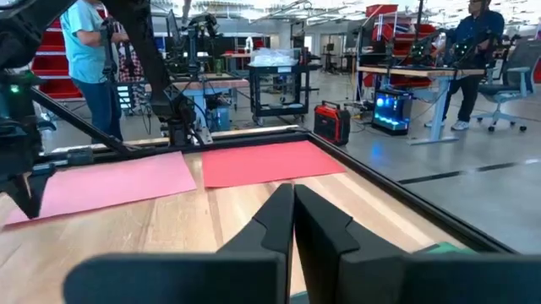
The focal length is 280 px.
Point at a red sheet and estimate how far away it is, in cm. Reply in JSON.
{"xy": [262, 164], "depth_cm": 65.0}
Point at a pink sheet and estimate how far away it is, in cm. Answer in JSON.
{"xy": [93, 187], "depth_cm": 56.2}
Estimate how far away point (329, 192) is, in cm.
50.9
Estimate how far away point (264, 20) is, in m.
4.38
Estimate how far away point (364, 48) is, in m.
3.80
